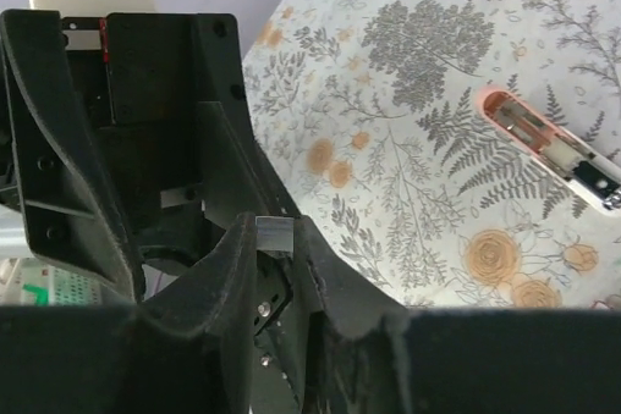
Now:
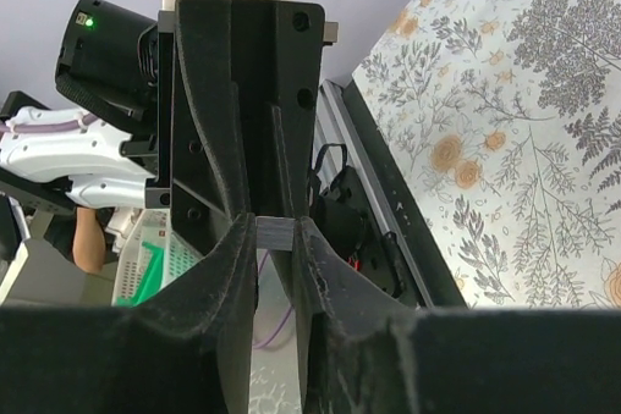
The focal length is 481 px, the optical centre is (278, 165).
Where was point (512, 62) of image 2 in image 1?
[368, 66]
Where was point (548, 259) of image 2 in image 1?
[415, 244]
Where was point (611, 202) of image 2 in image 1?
[460, 185]
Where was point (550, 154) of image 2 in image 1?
[408, 148]
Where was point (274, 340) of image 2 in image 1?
hidden
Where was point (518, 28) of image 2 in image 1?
[370, 34]
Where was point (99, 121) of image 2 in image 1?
out of view
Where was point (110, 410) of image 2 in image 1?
on the gripper
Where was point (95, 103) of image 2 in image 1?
moved
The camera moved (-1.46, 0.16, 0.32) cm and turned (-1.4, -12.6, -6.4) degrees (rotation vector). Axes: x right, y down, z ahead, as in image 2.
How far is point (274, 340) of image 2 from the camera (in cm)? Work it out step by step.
Same point in image 1: hidden, so can't triangulate
Depth by eye ≈ 60.9 cm
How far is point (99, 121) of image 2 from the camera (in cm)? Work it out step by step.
Same point in image 1: out of view, so can't triangulate
Depth by eye ≈ 38.6 cm
